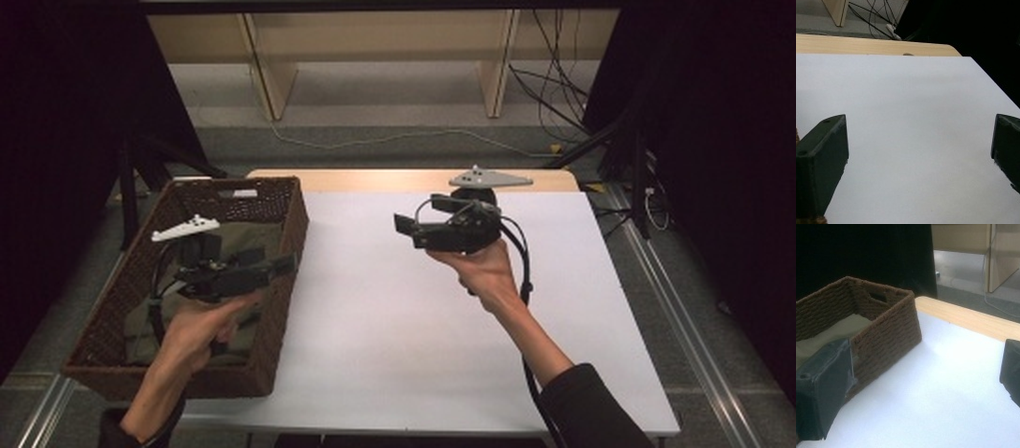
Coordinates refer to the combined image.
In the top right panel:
How much distance separates the camera from the surface at (882, 176)?
a: 7.1 cm b: 14.8 cm c: 30.8 cm d: 64.0 cm
c
How much distance separates the camera from the surface at (929, 97)?
a: 48.0 cm b: 10.8 cm c: 22.8 cm d: 5.1 cm
a
How much distance separates the camera from the surface at (954, 113)?
a: 48.1 cm b: 102.8 cm c: 469.2 cm d: 219.6 cm
a
How much distance separates the camera from the surface at (852, 40)?
a: 34.1 cm b: 54.0 cm
b
How much distance separates the camera from the surface at (930, 166)?
a: 35.7 cm b: 68.7 cm
a
How much distance separates the camera from the surface at (874, 162)?
a: 20.6 cm b: 31.7 cm
b
